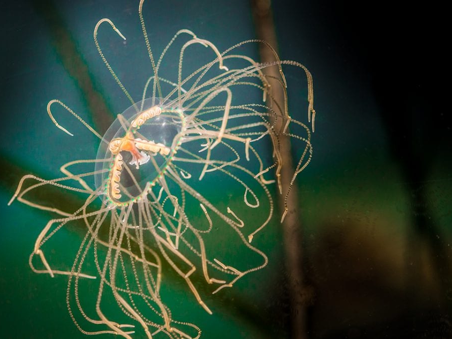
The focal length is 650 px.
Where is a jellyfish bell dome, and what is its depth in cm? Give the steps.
Position in the image: (137, 149)
Endpoints: (104, 200), (170, 101)
Size in the image = sqrt((170 - 104)^2 + (200 - 101)^2) = 119 px
Actual size ≈ 2.4 cm
Depth = focal length * actual size / size in the image = 650 * 2.4 / 119 = 13.1 cm
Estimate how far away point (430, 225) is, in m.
0.15
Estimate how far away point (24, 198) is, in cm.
13.3
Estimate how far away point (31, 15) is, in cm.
13.4
